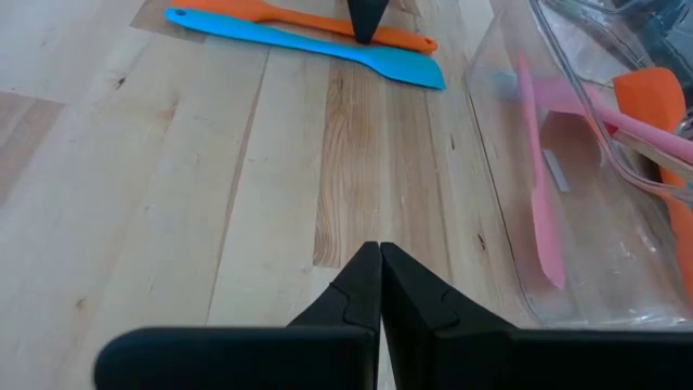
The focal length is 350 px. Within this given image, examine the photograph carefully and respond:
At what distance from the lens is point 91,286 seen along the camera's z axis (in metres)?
0.147

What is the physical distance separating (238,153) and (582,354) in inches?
7.59

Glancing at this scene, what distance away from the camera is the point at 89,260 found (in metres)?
0.152

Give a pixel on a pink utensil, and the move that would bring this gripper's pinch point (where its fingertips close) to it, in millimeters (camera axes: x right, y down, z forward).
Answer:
(541, 206), offset (125, -12, 137)

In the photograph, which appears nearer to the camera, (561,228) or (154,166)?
(154,166)

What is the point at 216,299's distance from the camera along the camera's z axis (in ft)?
0.519

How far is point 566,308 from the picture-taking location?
0.207m

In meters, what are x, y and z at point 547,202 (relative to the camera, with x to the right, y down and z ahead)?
(0.142, 0.003, 0.250)

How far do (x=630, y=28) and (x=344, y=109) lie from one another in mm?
461

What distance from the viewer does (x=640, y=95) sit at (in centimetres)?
28.4

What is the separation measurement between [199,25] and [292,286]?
0.190 meters

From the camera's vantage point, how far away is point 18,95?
0.183 m

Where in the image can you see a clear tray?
(606,249)

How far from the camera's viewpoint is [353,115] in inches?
9.57

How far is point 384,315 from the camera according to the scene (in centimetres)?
8.7

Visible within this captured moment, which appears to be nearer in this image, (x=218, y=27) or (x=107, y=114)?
(x=107, y=114)

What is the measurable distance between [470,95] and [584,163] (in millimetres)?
107

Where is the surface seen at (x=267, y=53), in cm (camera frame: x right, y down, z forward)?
(-5.8, -10.3, 25.2)

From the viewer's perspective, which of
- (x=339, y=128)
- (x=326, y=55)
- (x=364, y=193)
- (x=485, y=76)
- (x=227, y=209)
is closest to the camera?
(x=227, y=209)
